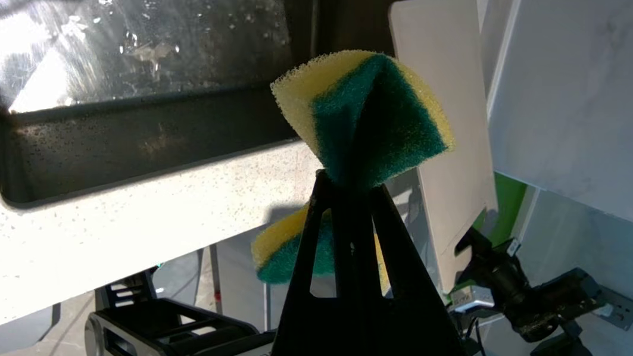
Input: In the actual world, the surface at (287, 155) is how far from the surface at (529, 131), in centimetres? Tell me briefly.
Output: About 42.7 centimetres.
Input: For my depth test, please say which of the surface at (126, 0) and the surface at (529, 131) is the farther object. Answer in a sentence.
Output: The surface at (529, 131) is the farther one.
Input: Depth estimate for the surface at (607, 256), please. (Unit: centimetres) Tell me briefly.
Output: Around 97.4 centimetres.
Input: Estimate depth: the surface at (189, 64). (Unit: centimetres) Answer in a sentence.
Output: That's 57.4 centimetres.
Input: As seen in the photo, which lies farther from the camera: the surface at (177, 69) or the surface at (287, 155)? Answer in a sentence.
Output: The surface at (177, 69) is farther.
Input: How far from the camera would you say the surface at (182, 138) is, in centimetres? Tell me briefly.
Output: About 45.3 centimetres from the camera.
